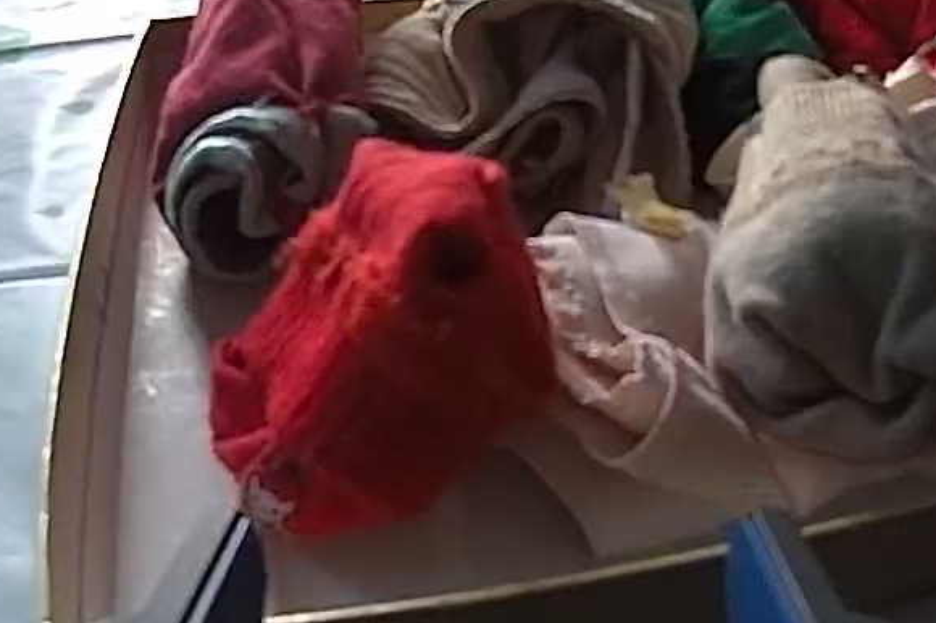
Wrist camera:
- How wide is the red garment near (399, 339) from the gripper's point of view (centimeters)?
= 6.6
- Estimate how far from the lens the tray is. (Unit: centimeters)
= 12.5
- distance camera the red garment near (399, 339)
(Unit: centimeters)
= 14.9
